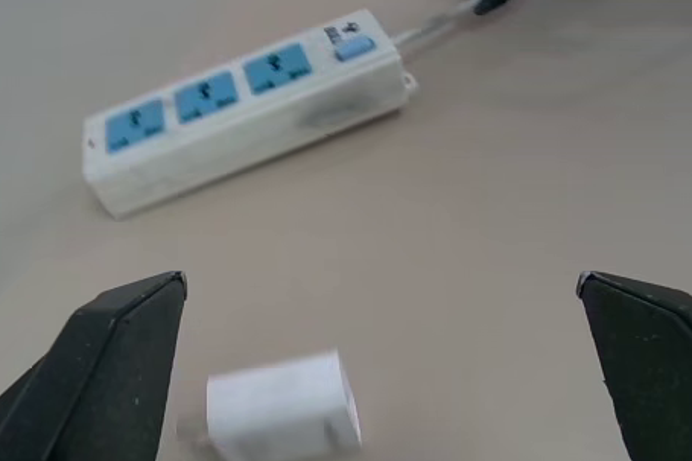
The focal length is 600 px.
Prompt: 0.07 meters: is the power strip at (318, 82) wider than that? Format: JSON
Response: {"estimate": false}

